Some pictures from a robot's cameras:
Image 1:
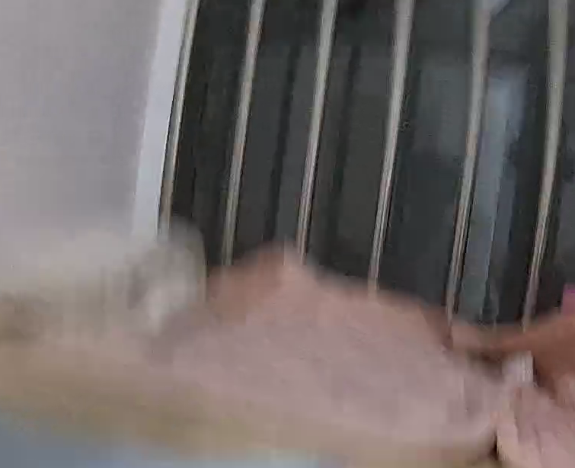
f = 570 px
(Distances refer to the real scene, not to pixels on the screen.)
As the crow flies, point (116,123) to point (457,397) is 82.7 cm.
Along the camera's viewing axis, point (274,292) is 91.5 cm out.
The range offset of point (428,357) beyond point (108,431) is 36.6 cm.
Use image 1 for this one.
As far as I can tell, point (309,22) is 101.0 cm from the camera.
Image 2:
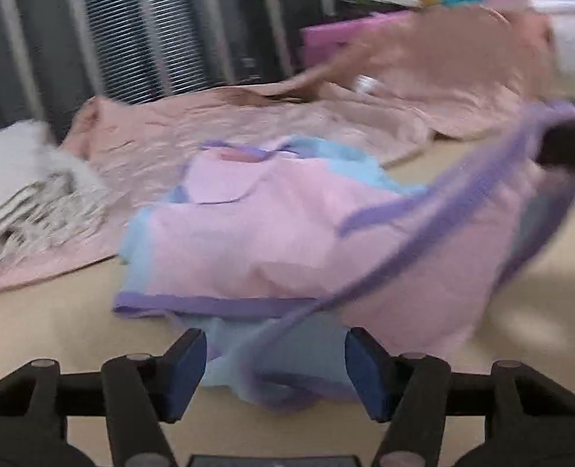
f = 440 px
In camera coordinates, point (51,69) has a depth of 73.1 cm.
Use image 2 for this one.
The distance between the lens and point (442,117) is 49.6 cm.
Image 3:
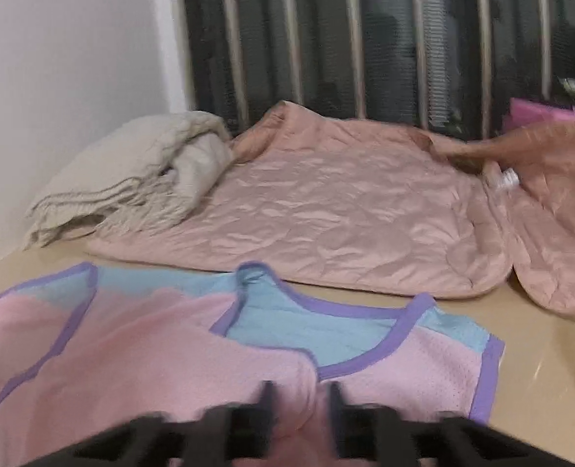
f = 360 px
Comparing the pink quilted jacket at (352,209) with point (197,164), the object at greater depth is point (197,164).
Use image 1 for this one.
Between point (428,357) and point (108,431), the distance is 49.0 cm.
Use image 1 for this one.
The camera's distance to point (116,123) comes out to 107.7 cm.
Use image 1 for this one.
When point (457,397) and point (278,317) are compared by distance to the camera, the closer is point (457,397).
